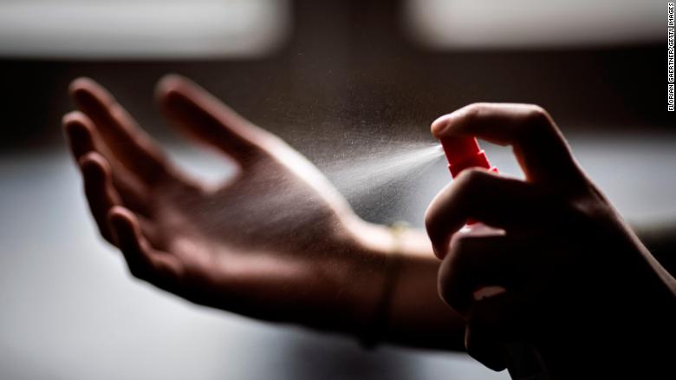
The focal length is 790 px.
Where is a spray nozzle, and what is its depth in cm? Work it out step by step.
Location: (464, 154)
Edges: (441, 145), (494, 169)
Size in pixels = sqrt((494 - 441)^2 + (169 - 145)^2) = 58 px
Real size ≈ 1.9 cm
Depth = focal length * real size / size in pixels = 790 * 1.9 / 58 = 25.9 cm
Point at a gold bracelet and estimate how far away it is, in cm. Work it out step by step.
Location: (386, 291)
Edges: (371, 348), (403, 222)
Size in pixels = sqrt((403 - 371)^2 + (348 - 222)^2) = 130 px
Real size ≈ 5.8 cm
Depth = focal length * real size / size in pixels = 790 * 5.8 / 130 = 35.2 cm
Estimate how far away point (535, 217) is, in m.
0.248
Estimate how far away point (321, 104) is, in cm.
29.4
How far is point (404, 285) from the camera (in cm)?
35.4
